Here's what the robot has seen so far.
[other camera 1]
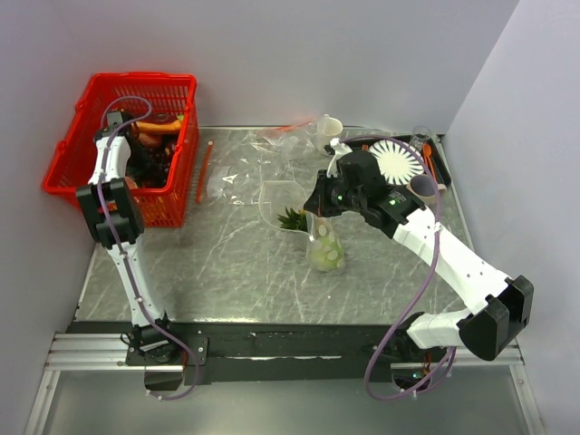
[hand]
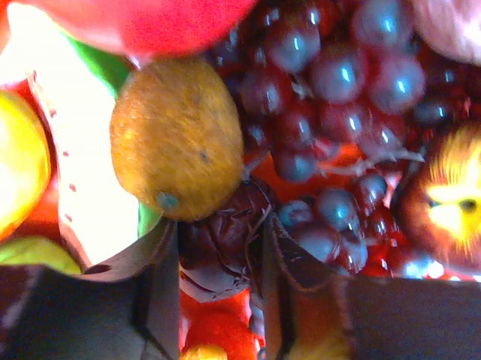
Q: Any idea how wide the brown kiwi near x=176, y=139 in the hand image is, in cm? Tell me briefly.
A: It measures about 5.0 centimeters.
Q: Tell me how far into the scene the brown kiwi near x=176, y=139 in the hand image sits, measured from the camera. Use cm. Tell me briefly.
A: It's roughly 10.2 centimeters from the lens.
